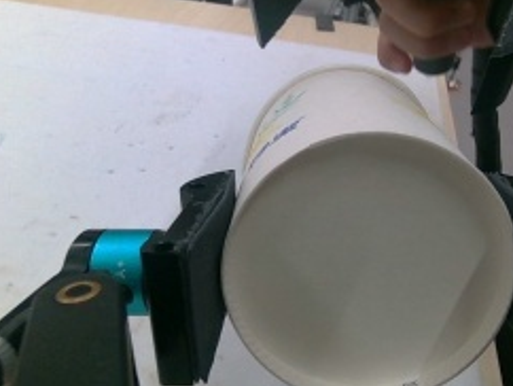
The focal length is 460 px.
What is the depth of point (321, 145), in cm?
7.8
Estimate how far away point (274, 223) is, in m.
0.082
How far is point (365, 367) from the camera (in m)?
0.090
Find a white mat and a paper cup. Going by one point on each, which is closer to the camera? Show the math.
White mat: pixel (15, 128), depth ≈ 31.5 cm
Paper cup: pixel (367, 266), depth ≈ 8.4 cm
Comparison: 8.4 < 31.5
Closer: paper cup
